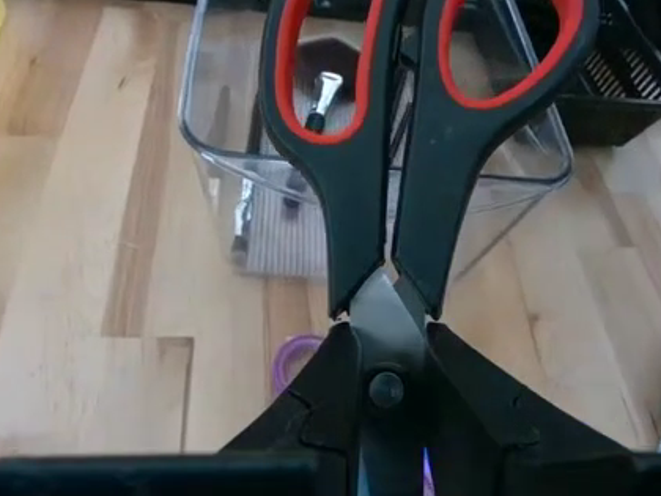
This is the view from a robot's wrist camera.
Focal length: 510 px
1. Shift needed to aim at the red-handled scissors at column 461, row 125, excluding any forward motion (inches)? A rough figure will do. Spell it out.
Right one inch, up two inches.
